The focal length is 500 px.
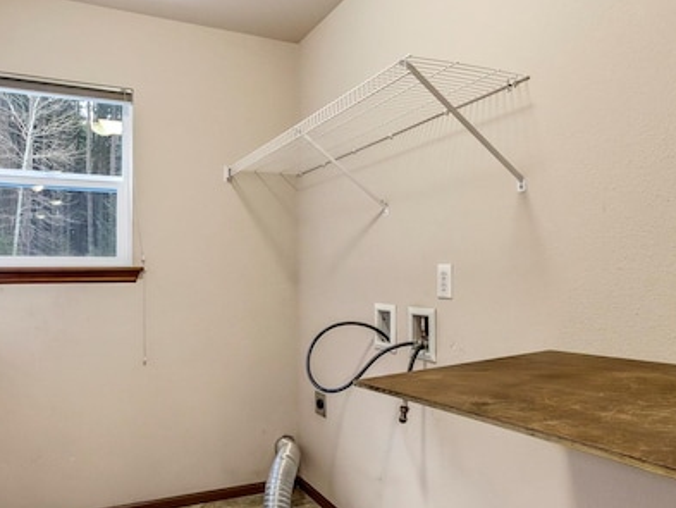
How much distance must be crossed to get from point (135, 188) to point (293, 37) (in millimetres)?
1179

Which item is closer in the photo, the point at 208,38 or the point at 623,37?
the point at 623,37

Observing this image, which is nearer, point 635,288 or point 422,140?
point 635,288

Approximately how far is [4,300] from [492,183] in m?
2.02

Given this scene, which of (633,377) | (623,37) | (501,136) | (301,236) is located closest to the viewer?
(633,377)

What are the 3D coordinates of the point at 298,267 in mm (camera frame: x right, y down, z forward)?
(-228, 77, 2697)

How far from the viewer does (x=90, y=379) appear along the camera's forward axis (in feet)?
7.15

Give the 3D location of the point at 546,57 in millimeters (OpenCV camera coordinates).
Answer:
(547, -524, 1402)

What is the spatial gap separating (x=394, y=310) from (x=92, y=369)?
142cm

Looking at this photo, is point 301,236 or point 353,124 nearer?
point 353,124

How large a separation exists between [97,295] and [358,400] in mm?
1295

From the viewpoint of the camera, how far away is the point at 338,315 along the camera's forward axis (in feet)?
7.67

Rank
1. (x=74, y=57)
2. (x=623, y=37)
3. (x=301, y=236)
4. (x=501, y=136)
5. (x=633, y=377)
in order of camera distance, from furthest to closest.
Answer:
(x=301, y=236), (x=74, y=57), (x=501, y=136), (x=623, y=37), (x=633, y=377)

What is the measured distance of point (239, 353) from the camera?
100 inches

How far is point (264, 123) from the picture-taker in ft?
8.64

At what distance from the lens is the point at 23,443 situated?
204cm

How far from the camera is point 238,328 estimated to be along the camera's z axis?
8.33ft

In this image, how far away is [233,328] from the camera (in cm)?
253

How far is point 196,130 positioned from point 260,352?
1.20 metres

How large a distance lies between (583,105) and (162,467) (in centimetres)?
227

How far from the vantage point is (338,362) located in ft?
7.66

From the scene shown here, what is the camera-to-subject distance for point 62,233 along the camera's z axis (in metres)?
2.18

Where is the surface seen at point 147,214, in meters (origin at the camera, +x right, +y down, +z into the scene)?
(-0.94, -0.19, 2.32)
